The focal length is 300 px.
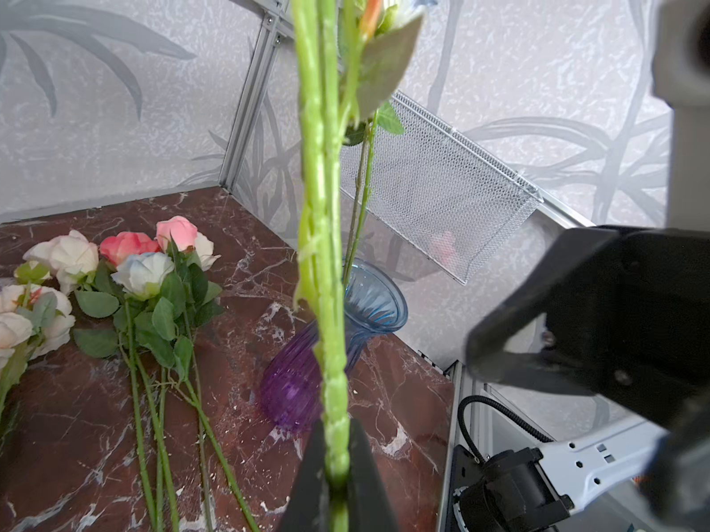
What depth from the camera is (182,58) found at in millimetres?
517

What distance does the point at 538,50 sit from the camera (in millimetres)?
500

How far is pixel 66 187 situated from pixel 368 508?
25.76 inches

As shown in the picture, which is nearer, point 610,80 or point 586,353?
point 586,353

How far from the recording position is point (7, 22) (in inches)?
12.67

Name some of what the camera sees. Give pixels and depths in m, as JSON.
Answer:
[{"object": "held stem", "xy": [321, 230], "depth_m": 0.058}]

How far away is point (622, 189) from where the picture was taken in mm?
520

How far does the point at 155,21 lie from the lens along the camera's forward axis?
44.9cm

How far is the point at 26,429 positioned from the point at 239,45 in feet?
2.171

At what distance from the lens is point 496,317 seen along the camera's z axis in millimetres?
105

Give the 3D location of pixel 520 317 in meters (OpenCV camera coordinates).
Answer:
(0.057, 0.017, 0.107)

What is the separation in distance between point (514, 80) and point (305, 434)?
627 mm

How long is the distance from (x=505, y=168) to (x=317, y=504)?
59.9 cm

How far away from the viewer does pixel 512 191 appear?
0.552 meters

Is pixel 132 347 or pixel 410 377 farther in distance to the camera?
pixel 410 377

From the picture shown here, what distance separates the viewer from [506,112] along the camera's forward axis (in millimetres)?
541

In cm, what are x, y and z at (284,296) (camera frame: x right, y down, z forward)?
(-13.9, 5.6, 57.6)
